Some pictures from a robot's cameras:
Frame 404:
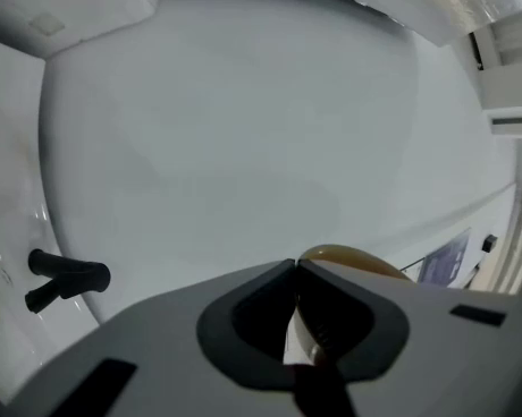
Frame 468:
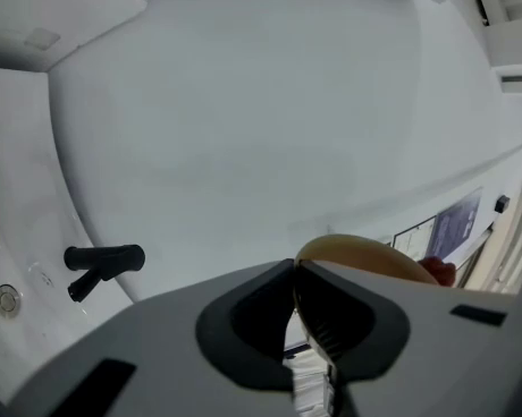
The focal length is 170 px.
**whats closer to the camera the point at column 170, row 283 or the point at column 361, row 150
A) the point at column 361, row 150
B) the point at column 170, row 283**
A) the point at column 361, row 150

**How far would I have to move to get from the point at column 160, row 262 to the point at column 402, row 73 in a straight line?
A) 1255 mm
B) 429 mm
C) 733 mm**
C) 733 mm

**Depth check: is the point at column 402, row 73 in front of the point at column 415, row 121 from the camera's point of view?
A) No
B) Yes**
B) Yes

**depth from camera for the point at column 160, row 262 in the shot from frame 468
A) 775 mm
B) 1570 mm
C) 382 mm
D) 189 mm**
C) 382 mm

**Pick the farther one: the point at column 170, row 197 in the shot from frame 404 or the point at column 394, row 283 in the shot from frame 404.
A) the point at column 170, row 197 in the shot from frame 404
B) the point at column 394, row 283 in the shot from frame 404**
A) the point at column 170, row 197 in the shot from frame 404

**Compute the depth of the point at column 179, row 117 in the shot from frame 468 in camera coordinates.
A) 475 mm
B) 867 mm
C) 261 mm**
C) 261 mm

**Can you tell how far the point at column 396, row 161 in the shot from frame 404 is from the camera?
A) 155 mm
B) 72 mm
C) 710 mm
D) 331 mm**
D) 331 mm

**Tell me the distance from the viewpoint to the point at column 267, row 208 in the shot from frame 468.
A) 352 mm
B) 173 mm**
A) 352 mm

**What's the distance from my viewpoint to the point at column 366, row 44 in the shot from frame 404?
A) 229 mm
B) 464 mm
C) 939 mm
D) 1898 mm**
A) 229 mm

